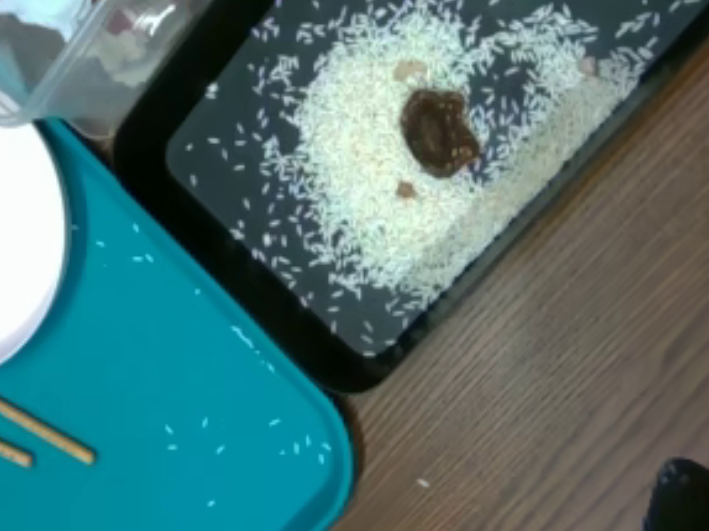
Which has the larger distance to the camera, the spot at pixel 317,448 or the spot at pixel 77,48?
=> spot at pixel 317,448
Determine the distance from the spot at pixel 77,48 to the spot at pixel 403,104. (Unit: centimetres) Digits only.
=> 16.2
How far from the spot at pixel 492,327 is the spot at pixel 317,448, in centimetres? Digits only.
=> 11.4
What's the distance between the spot at pixel 295,393 and the spot at pixel 497,186, in centimetres? Digits only.
=> 15.2
